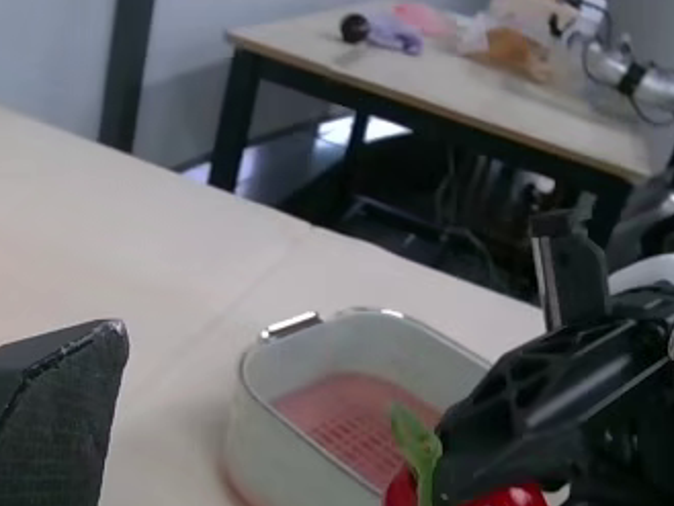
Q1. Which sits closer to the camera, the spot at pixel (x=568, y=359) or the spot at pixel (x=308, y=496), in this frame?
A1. spot at pixel (x=568, y=359)

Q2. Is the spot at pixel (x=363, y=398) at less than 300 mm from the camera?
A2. no

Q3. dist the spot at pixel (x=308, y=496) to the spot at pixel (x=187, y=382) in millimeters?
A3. 150

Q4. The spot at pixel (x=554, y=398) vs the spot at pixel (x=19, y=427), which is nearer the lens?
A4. spot at pixel (x=19, y=427)

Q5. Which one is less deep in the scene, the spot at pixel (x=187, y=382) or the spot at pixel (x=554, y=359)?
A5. spot at pixel (x=554, y=359)

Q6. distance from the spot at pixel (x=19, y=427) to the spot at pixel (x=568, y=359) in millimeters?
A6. 113

